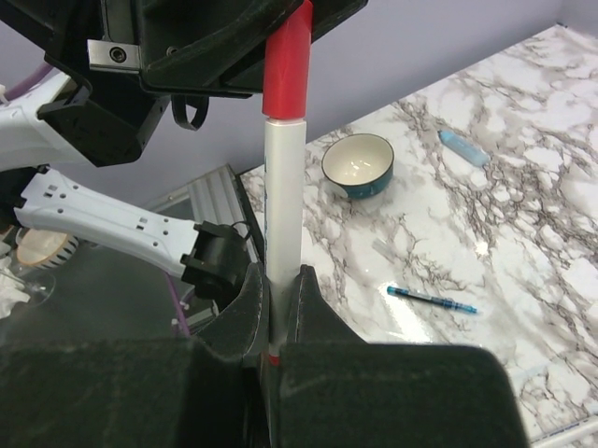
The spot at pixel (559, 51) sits 68cm from the camera.
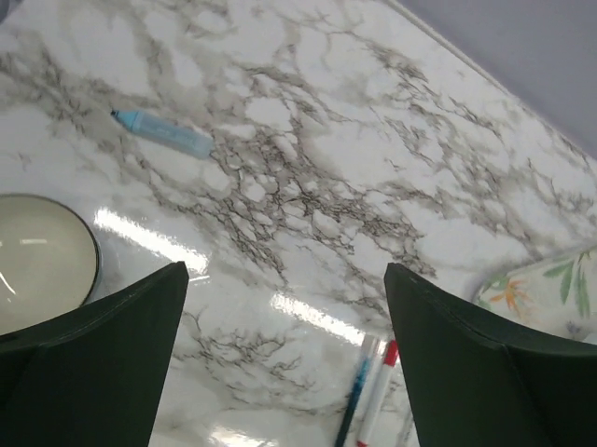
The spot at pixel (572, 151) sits 60cm from the camera.
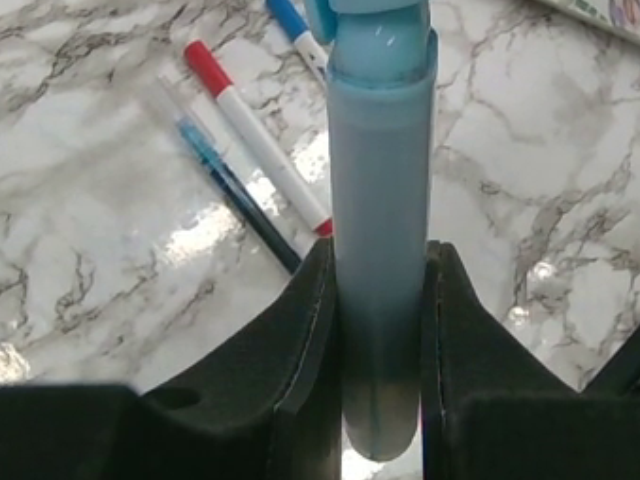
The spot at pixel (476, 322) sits 10cm from the camera.
